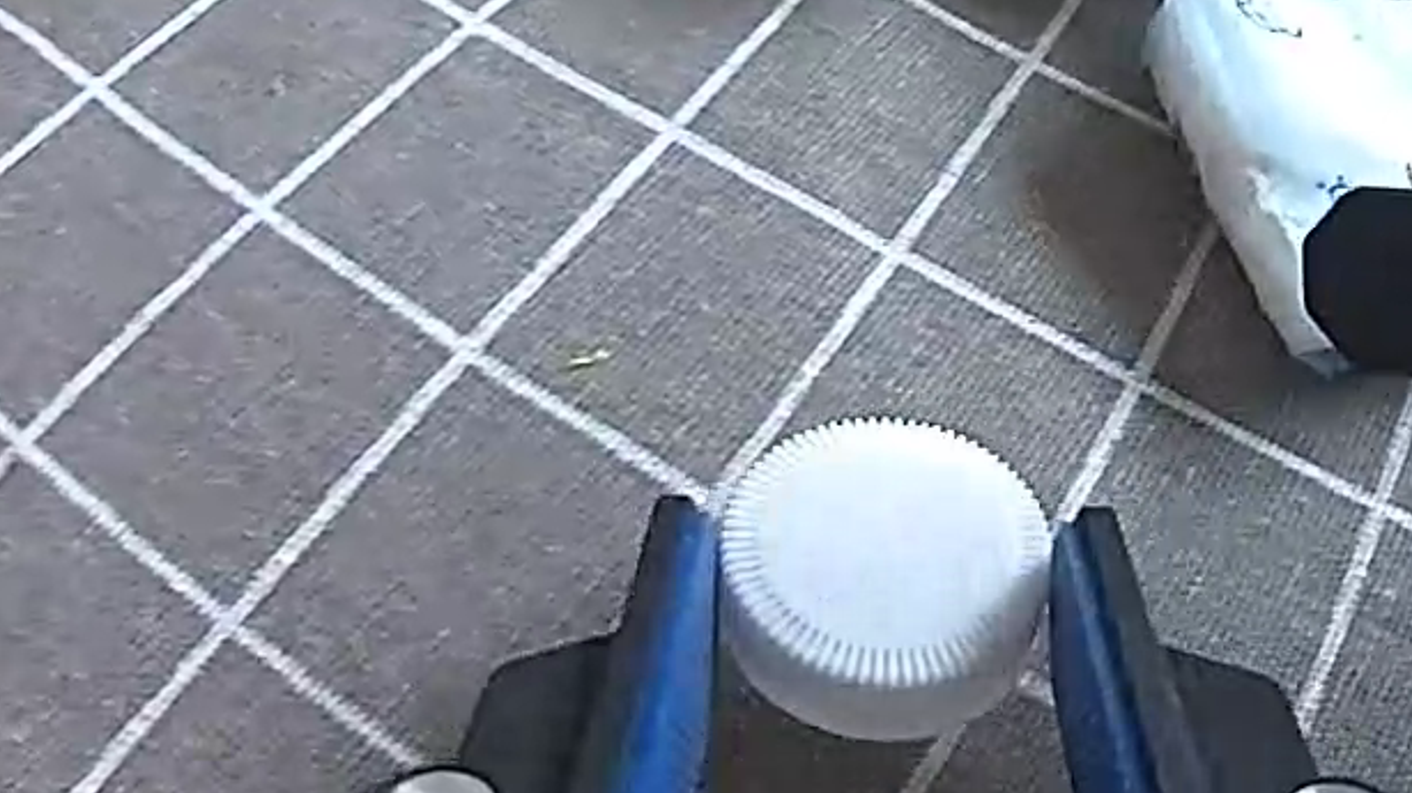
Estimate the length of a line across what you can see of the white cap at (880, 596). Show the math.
True size ≈ 3.0 cm
Endpoints: (880, 419), (880, 743)
Size in pixels = 743 − 419 = 324 px
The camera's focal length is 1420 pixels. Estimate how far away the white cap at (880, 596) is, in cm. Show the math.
Depth = focal length × true size ÷ size in pixels = 1420 × 3.0 ÷ 324 = 13.1 cm
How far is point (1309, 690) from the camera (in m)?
0.138
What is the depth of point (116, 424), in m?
0.136
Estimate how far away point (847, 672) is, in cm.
11.7
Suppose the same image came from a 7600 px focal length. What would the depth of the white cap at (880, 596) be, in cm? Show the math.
Depth = focal length × true size ÷ size in pixels = 7600 × 3.0 ÷ 324 = 70.4 cm
